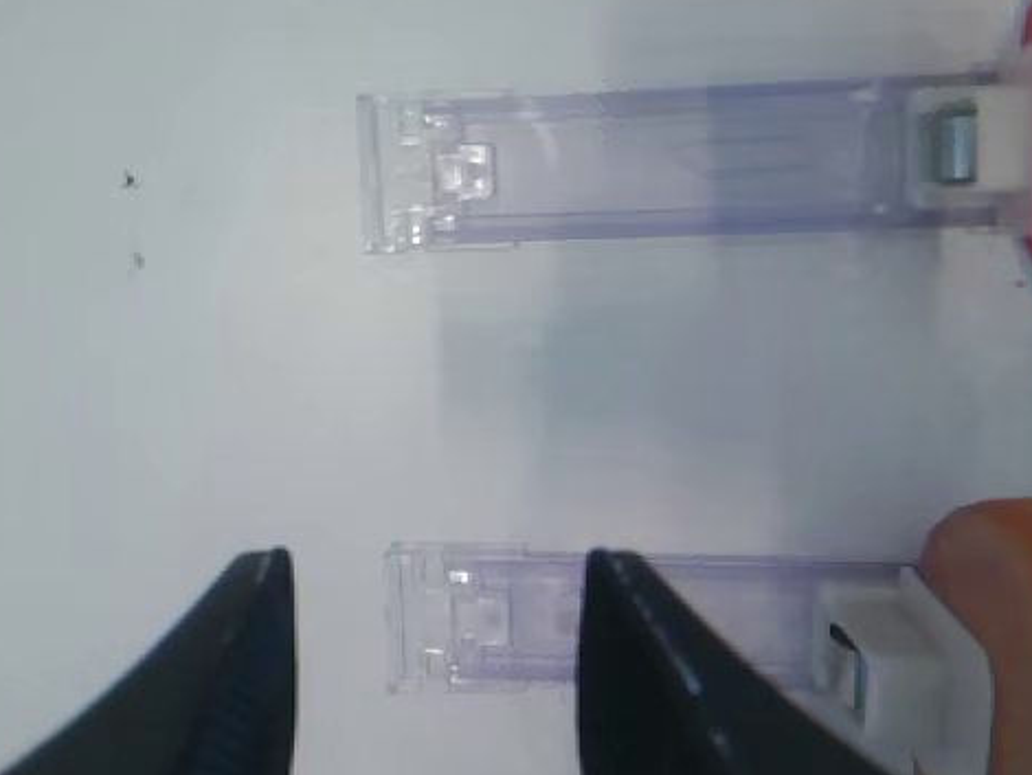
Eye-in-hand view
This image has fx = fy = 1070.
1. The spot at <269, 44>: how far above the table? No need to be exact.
Measured up from the table, the spot at <269, 44> is at 0.00m.
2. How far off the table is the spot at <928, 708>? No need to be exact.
Relative to the table, the height of the spot at <928, 708> is 0.04m.
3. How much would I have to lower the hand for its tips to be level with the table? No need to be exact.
The fingertips are 0.15m off the table.
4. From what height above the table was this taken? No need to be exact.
The lens's height over the table is 0.27m.
